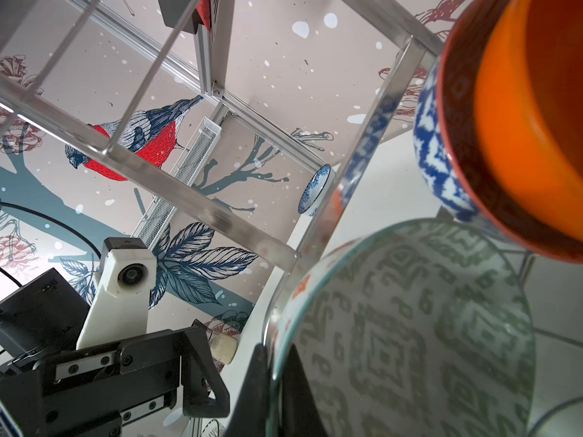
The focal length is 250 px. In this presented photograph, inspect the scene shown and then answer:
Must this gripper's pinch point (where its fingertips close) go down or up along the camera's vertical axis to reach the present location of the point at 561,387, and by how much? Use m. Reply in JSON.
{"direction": "down", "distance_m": 0.036}

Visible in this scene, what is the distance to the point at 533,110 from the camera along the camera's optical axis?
0.076 meters

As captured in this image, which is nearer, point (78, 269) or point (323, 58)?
point (323, 58)

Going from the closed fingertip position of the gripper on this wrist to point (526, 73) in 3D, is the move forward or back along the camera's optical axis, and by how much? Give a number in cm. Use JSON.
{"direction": "back", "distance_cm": 1.8}

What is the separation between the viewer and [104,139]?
10.6cm

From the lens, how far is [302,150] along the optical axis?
2.554ft

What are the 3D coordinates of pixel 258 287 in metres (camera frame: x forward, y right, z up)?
(0.767, -0.106, -0.203)

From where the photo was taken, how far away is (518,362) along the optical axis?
0.115 m

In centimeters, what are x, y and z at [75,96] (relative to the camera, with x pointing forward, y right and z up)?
(62.8, -59.4, 31.3)

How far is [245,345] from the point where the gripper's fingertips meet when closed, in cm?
57.0

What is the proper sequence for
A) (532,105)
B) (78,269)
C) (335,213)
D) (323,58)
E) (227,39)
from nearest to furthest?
(532,105)
(335,213)
(323,58)
(227,39)
(78,269)

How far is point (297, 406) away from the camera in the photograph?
6.5 centimetres

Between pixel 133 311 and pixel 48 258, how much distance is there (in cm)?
66.0

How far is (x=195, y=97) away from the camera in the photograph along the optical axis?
715 mm

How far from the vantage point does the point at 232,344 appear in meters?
0.641

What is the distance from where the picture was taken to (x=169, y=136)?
0.696m

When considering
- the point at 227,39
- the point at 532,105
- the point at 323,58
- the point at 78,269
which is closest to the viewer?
the point at 532,105

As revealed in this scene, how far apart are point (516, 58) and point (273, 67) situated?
1.778ft

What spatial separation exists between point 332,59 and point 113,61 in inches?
24.88

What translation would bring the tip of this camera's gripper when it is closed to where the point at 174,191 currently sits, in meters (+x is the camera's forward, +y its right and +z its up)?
(0.025, -0.052, 0.062)

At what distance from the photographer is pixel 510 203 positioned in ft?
0.327

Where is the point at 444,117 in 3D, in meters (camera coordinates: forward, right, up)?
(0.099, 0.059, 0.037)

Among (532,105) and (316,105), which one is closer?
(532,105)

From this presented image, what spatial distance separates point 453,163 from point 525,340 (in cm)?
8.0

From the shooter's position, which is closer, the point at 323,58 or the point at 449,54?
the point at 449,54

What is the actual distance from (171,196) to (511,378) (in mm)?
175

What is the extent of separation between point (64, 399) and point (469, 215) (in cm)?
27.1
